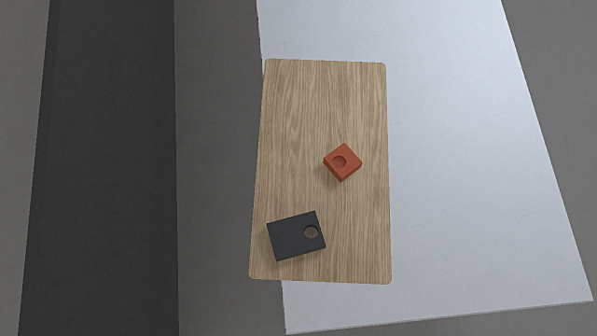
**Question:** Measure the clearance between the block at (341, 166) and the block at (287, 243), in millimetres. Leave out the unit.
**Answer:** 92

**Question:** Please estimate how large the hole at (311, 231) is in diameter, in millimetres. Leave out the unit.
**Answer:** 31

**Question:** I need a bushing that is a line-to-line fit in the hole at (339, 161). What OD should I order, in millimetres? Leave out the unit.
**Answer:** 31

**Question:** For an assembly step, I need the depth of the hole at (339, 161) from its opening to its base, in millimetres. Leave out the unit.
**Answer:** 9

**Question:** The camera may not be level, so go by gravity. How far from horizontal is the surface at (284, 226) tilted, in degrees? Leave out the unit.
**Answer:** 0

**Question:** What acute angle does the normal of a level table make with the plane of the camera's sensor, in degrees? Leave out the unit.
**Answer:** 68

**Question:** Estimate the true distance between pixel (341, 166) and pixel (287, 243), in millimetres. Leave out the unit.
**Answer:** 211

